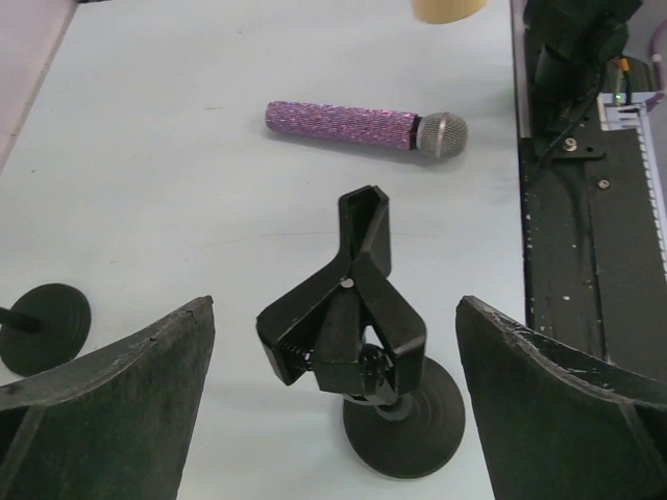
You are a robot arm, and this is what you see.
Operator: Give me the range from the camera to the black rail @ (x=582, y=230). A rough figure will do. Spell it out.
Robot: Four hundred thirty-nine millimetres
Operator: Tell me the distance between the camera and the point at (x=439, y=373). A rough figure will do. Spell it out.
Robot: Four hundred ten millimetres
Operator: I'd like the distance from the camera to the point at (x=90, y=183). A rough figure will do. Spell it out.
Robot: Six hundred five millimetres
